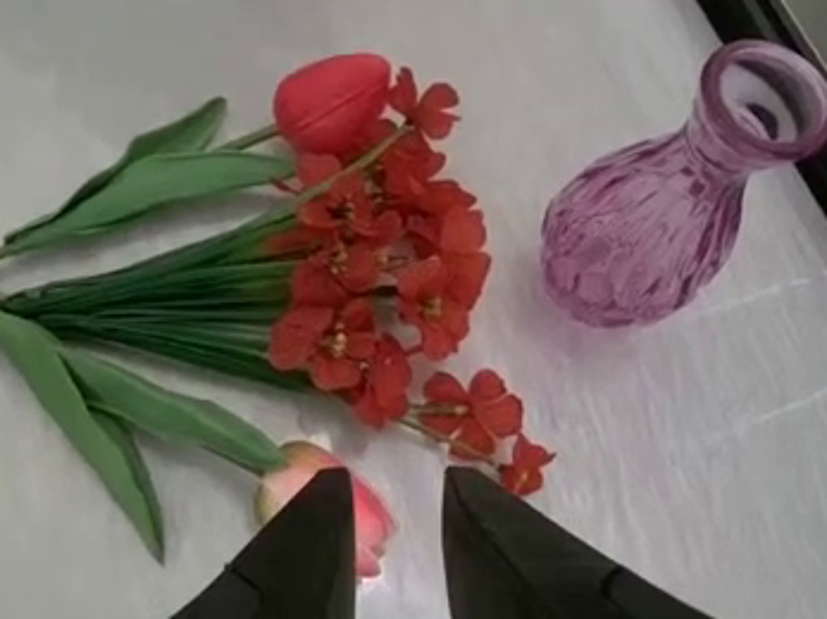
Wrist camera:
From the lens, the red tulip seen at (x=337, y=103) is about 28.3 cm away.
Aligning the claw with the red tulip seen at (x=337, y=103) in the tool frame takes 0.7 cm to the left and 4.9 cm up.
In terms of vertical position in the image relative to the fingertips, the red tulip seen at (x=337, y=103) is further up.
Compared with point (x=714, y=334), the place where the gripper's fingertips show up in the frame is lower.
